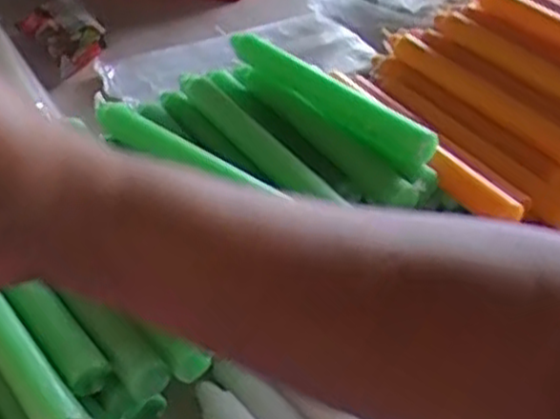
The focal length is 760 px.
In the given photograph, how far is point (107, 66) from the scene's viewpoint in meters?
0.716

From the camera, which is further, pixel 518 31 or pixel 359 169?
pixel 518 31

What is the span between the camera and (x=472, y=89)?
613mm

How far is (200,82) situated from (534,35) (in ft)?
0.910

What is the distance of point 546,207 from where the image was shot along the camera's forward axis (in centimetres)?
50.8

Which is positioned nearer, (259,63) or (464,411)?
(464,411)

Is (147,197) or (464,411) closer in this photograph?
(147,197)

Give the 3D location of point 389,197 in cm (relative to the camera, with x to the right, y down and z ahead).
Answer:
(7.2, -0.8, 49.6)

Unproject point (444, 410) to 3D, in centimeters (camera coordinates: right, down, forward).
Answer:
(6.1, 7.5, 27.8)

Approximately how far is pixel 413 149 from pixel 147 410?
0.234m

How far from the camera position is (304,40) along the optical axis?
2.806ft

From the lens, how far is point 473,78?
2.047 feet

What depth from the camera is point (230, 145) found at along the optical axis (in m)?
0.562

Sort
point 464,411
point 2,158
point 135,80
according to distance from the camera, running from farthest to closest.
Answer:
point 135,80, point 464,411, point 2,158

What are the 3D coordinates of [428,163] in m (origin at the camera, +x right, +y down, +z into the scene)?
(0.099, -0.031, 0.501)

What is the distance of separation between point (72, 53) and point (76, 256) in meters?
0.524

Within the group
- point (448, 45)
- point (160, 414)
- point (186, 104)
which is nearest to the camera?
point (160, 414)

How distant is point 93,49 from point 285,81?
0.246 metres

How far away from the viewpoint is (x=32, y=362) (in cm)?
39.5

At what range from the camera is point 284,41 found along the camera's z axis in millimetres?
868

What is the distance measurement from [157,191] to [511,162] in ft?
1.189

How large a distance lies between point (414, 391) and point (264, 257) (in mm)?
79

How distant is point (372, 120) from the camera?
20.20 inches
